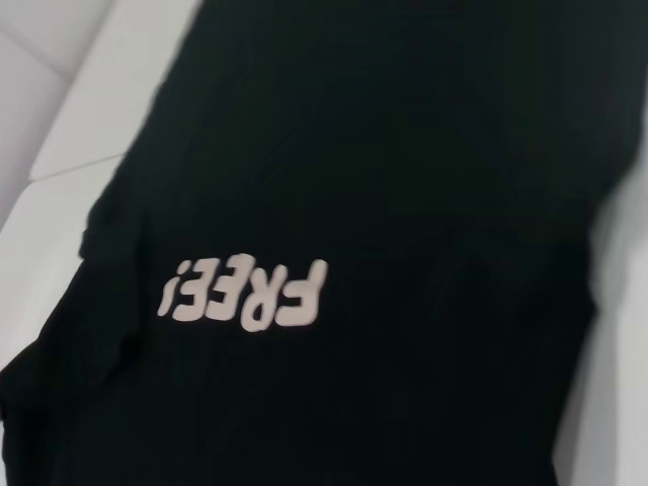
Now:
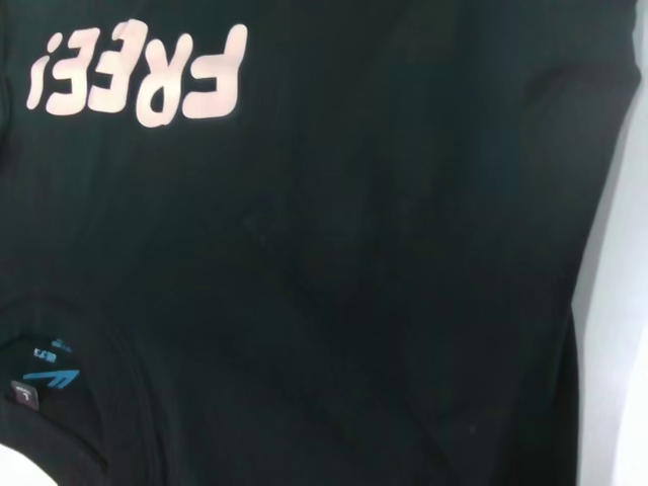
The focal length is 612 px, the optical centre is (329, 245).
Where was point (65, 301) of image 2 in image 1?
[175, 469]
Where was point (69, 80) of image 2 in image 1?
[192, 295]
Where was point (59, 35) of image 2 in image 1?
[187, 262]
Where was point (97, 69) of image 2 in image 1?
[214, 288]
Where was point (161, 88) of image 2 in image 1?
[261, 303]
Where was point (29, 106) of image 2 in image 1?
[160, 314]
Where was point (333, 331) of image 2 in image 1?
out of view
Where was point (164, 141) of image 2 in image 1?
[261, 341]
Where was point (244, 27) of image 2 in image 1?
[324, 262]
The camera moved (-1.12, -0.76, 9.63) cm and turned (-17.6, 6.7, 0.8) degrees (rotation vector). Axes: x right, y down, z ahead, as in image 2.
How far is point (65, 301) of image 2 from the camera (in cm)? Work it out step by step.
In image 1: (175, 469)
Lens distortion: small
Without the rotation = (175, 469) rotated by (17.6, -6.7, -0.8) degrees = (110, 278)
Shift in x = 110 - 65 = 45 px
Pixels from centre = 110 - 329 = -219 px
Depth = (focal length * move right - pixels from centre * move ahead) / shift = (612 * (-1.12) - (-219) * 9.63) / 45 = (-685.44 - (-2108.97)) / 45 = 1423.53 / 45 = 31.6 cm
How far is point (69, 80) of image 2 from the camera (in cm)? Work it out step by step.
In image 1: (192, 295)
Lens distortion: small
Without the rotation = (192, 295) rotated by (17.6, -6.7, -0.8) degrees = (109, 105)
Shift in x = 109 - 69 = 40 px
Pixels from centre = 109 - 329 = -220 px
Depth = (focal length * move right - pixels from centre * move ahead) / shift = (612 * (-1.12) - (-220) * 9.63) / 40 = (-685.44 - (-2118.6)) / 40 = 1433.16 / 40 = 35.8 cm
